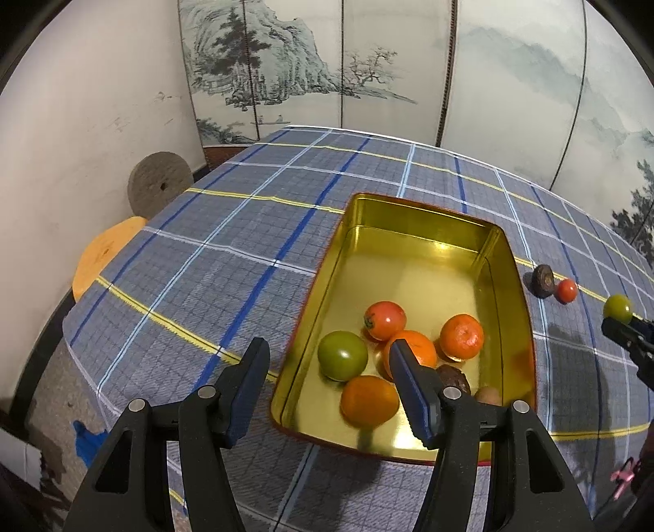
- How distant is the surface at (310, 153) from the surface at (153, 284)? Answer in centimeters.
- 37.2 cm.
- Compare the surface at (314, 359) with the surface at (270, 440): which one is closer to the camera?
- The surface at (270, 440).
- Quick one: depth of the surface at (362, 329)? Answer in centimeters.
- 20.9 cm.
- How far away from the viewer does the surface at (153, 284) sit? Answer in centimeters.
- 24.3 cm.
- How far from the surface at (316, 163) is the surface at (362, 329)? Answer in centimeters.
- 32.8 cm.
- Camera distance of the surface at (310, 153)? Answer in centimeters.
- 45.5 cm.
